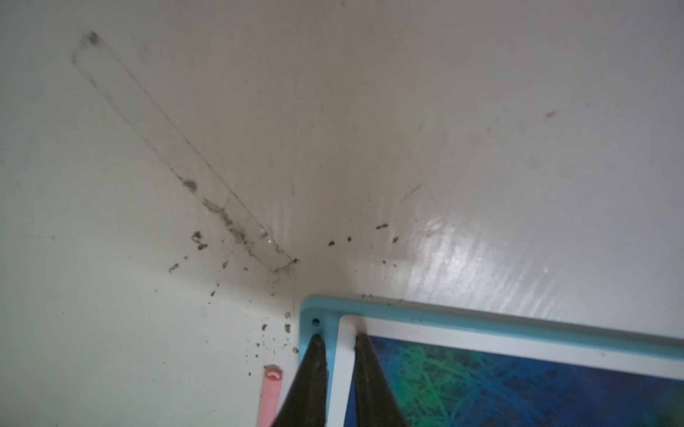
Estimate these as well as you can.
Depth estimate for the spot at (552, 314), please. Measure in inches. Number only.
Answer:
3.5
Tell me how far into the scene the spot at (398, 107) sits, measured from the camera. Measure in inches. Number only.
Answer:
2.6
The spot at (544, 364) is further than the spot at (461, 94) by how much? Measure in inches. Number only.
Answer:
1.3
What's the depth to the spot at (522, 145)? Measure in inches. Number only.
Answer:
2.6
How far into the scene is the spot at (383, 325), counting from the camera? Measure in inches. Number only.
Answer:
3.6
